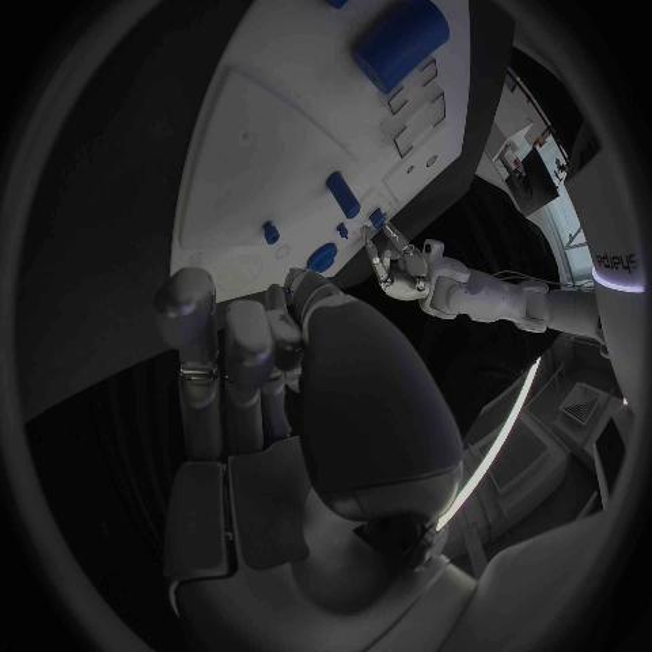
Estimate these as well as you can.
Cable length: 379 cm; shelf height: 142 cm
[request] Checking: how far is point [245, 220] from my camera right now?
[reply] 129 millimeters.
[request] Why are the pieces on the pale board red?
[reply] They aren't red; they're blue.
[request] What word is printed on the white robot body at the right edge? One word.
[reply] Sharpa
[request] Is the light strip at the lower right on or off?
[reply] The light strip is on, glowing white.
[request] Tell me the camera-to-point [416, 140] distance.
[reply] 140 millimeters.
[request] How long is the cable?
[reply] The cable is 379 cm long.
